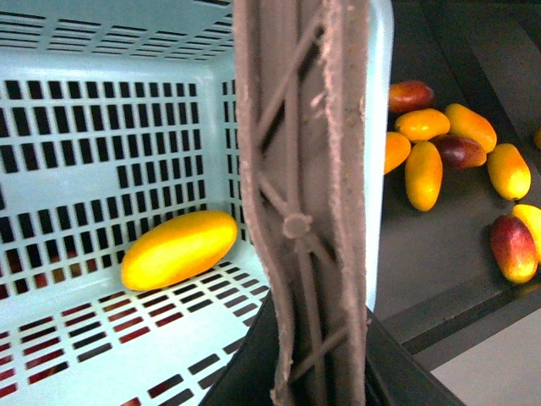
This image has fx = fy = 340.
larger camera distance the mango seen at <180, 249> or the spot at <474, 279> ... the spot at <474, 279>
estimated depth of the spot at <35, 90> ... 26 centimetres
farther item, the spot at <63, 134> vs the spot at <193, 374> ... the spot at <63, 134>
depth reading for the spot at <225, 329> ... 26 centimetres
